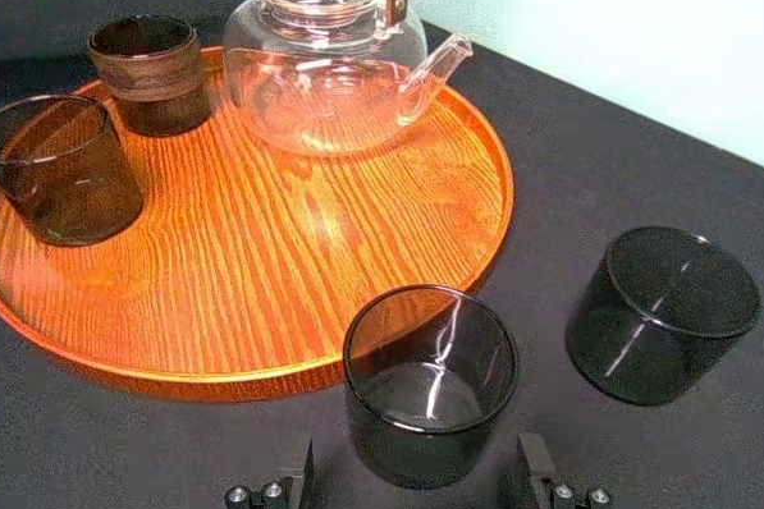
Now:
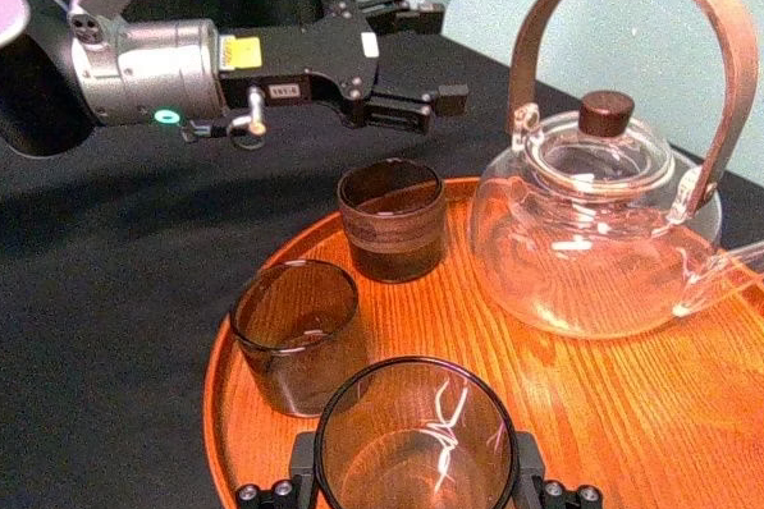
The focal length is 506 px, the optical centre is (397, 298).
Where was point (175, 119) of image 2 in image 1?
out of view
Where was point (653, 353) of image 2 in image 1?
[390, 163]
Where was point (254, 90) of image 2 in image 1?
out of view
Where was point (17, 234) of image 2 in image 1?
out of view
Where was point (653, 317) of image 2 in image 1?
[385, 128]
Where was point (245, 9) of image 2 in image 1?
out of view
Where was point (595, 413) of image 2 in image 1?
[344, 206]
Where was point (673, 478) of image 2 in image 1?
[400, 237]
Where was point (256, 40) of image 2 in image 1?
out of view
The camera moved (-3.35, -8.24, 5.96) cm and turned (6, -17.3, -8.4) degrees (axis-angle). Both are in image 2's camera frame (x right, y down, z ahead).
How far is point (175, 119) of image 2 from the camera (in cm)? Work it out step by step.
In image 1: out of view, so can't triangulate
Estimated depth ≈ 30.7 cm
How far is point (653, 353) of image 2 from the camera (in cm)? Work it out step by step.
In image 1: (390, 163)
Lens distortion: small
With the camera's turn undone = (390, 163) rotated by (-6, 17.3, 8.4) degrees = (562, 225)
Disparity in y = 225 - 353 = -128 px
Pixels from centre = 225 - 298 = -73 px
Depth = (focal length * move down - pixels from centre * move ahead) / disparity = (506 * (-8.24) - (-73) * 5.96) / (-128) = (-4169.44 - (-435.08)) / (-128) = -3734.36 / (-128) = 29.2 cm
